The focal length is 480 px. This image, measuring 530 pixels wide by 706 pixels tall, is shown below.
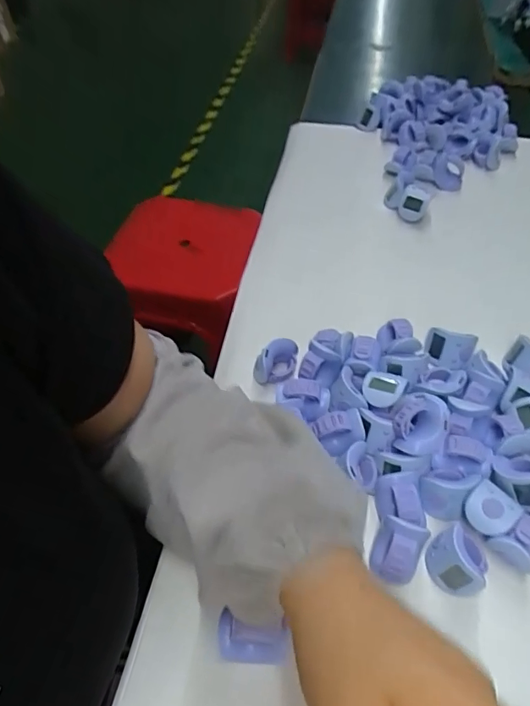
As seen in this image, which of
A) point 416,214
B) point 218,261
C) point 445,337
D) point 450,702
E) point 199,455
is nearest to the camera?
point 450,702

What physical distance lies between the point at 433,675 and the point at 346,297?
0.777 meters

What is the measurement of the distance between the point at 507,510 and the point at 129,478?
0.235m

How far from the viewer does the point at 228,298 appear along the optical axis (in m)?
0.904

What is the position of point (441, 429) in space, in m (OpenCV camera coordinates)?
(0.119, 0.052, 0.314)

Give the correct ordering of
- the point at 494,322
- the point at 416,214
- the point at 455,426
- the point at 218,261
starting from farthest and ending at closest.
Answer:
1. the point at 218,261
2. the point at 494,322
3. the point at 416,214
4. the point at 455,426

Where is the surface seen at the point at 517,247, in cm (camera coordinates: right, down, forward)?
(36.9, -15.0, 71.2)

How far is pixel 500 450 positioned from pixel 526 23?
30.48 inches

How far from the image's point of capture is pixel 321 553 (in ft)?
0.684

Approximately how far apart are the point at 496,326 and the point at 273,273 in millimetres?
415

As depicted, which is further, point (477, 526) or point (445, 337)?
point (445, 337)

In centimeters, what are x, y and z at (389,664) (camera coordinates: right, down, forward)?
(4.7, 11.8, 16.6)

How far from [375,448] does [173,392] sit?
0.495 feet

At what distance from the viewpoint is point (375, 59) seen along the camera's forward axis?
0.951m

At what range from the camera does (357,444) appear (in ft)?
1.075

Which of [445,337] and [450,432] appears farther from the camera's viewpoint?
[445,337]

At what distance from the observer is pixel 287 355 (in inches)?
15.95

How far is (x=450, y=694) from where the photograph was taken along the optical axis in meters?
0.157

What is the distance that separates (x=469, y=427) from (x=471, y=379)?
4.4cm

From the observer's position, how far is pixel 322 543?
0.693 feet

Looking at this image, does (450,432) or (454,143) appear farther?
(454,143)

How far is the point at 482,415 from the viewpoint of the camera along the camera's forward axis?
0.330 m

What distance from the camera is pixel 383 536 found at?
28.4cm
